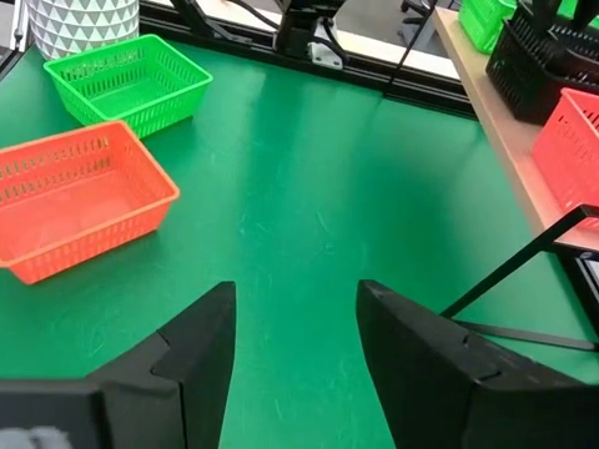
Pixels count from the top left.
Please state the horizontal and vertical adjustment that aligns the gripper's axis with the black basket at pixel (x=588, y=61). Report lengths in centimetres. No need to be exact. Don't use digits.

twenty-six centimetres right and seven centimetres up

Is the black basket at pixel (x=588, y=61) beyond where the jaws end up after a 60 centimetres advance along their pointing direction? Write 1 for yes and 0 for no.

0

